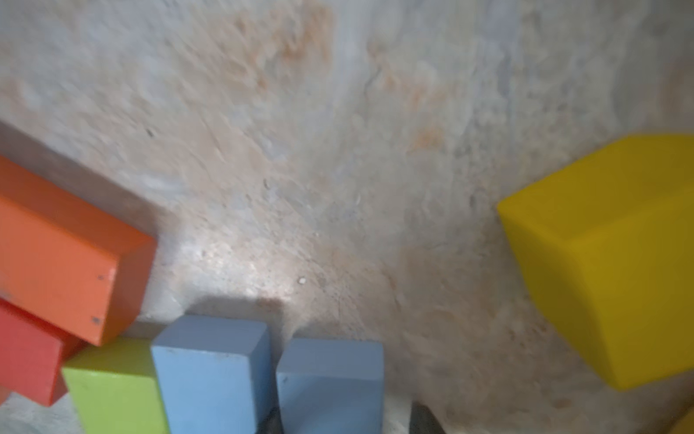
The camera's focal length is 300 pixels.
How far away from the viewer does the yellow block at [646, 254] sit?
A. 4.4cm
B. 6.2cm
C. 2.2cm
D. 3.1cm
A
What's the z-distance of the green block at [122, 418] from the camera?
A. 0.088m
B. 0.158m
A
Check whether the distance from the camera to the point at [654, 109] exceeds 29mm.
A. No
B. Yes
B
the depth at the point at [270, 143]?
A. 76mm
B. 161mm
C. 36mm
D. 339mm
A
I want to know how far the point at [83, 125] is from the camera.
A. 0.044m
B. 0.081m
B
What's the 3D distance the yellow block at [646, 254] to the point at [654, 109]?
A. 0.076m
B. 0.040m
B
